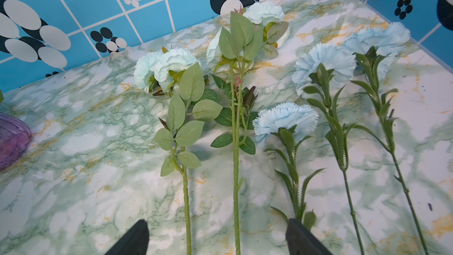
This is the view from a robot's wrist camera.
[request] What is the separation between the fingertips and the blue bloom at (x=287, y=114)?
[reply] 5.5 inches
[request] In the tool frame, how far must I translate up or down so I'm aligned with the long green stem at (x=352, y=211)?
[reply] 2.4 inches down
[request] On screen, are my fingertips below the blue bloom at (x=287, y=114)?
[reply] yes
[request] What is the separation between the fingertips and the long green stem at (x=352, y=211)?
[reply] 6.4 inches
